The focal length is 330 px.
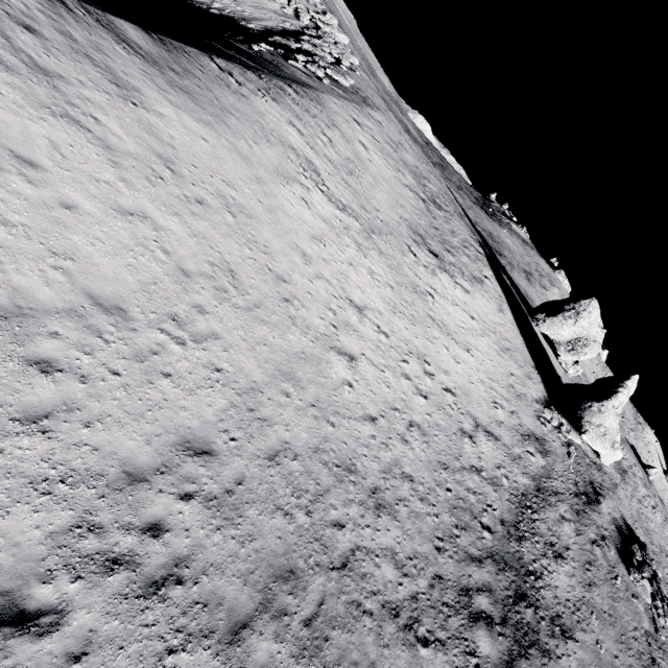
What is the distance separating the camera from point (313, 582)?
9406 millimetres

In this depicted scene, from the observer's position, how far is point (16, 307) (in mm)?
6789

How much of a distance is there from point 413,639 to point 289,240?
1537 centimetres

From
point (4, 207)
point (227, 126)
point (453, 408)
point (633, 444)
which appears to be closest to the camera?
point (4, 207)

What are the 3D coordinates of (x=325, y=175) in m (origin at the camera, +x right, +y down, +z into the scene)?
(-0.51, -9.05, 19.12)

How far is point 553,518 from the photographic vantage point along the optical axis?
20344 mm

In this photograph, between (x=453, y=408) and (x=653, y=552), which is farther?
(x=653, y=552)

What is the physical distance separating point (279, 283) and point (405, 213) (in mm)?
16404

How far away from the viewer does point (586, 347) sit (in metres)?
36.6

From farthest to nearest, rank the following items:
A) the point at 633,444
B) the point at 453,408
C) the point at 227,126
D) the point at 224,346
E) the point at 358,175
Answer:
the point at 633,444, the point at 358,175, the point at 453,408, the point at 227,126, the point at 224,346

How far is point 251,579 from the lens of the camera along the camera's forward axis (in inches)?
322

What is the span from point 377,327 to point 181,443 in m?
11.4

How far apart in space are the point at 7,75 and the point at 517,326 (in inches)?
1451

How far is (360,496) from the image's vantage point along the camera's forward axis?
1216 centimetres

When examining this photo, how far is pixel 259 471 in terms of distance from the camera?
31.7ft

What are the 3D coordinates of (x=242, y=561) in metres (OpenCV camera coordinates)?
(-2.25, 5.60, 8.23)

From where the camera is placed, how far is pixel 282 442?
35.1 feet

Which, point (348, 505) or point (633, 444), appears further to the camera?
point (633, 444)

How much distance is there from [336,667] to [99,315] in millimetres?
10820

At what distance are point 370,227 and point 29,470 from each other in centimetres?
1908

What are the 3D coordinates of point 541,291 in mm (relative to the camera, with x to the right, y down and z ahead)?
(43577, -8891, 70250)

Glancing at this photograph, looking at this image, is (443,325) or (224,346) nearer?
(224,346)

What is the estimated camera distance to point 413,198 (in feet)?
94.3
